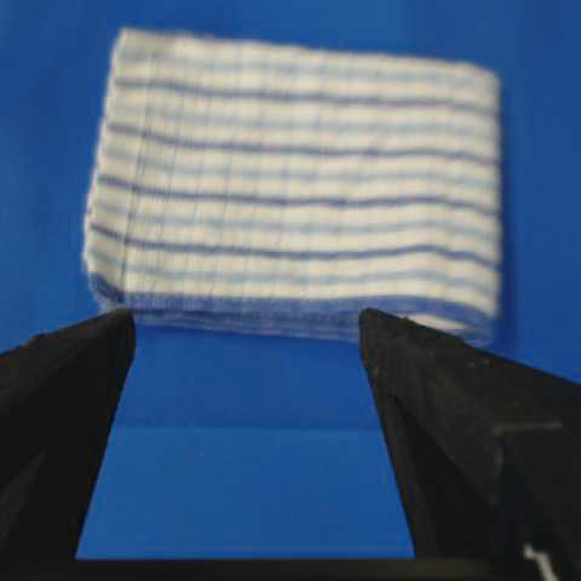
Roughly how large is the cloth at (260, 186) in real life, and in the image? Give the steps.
Actual size ≈ 17.7 cm
Edge pixels: (93, 173), (499, 205)
Apparent size = √((499 − 93)² + (205 − 173)²) = 407 px
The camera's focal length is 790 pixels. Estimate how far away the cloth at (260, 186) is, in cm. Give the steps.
Depth = focal length × actual size ÷ apparent size = 790 × 17.7 ÷ 407 = 34.4 cm
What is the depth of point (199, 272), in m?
0.334
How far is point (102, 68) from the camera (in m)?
0.384
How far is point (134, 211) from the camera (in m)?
0.342
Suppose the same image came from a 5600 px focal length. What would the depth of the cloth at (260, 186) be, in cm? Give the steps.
Depth = focal length × actual size ÷ apparent size = 5600 × 17.7 ÷ 407 = 243.5 cm
